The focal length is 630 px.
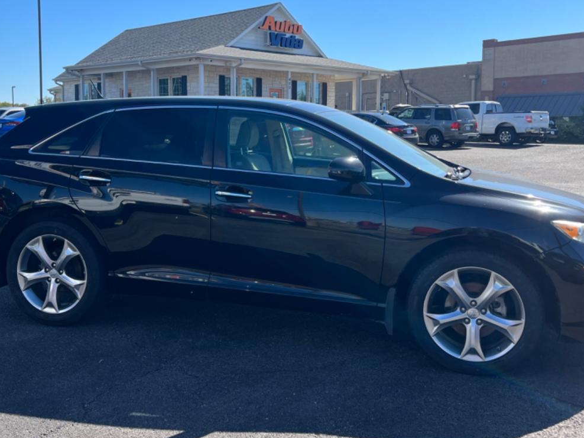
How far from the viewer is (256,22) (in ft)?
90.6

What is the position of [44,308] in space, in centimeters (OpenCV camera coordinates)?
(-184, 67, 467)

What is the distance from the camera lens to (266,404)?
3.61m

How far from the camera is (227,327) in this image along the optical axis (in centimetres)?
479

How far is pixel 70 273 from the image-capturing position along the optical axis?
4687 millimetres

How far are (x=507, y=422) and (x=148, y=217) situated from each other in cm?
260

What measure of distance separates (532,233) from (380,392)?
131 centimetres

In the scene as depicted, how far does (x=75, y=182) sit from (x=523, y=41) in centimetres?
4436

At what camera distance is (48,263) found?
15.2 ft

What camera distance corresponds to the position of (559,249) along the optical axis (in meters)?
3.88

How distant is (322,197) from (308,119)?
627 mm

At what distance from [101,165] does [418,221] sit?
7.60ft

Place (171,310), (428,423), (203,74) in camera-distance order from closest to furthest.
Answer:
(428,423)
(171,310)
(203,74)

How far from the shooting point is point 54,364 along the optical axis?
4051mm

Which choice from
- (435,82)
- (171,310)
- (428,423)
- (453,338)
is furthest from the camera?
(435,82)

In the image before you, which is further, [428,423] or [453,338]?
[453,338]

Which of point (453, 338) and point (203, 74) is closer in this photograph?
point (453, 338)

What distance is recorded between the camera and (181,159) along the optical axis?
177 inches

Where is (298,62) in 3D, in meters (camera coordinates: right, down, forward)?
(0.29, -6.72, 27.08)

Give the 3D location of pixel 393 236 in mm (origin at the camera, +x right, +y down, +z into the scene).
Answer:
(633, 109, 4036)

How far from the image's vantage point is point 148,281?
178 inches

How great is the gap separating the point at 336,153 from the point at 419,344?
54.1 inches

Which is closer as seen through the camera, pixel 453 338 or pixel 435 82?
pixel 453 338
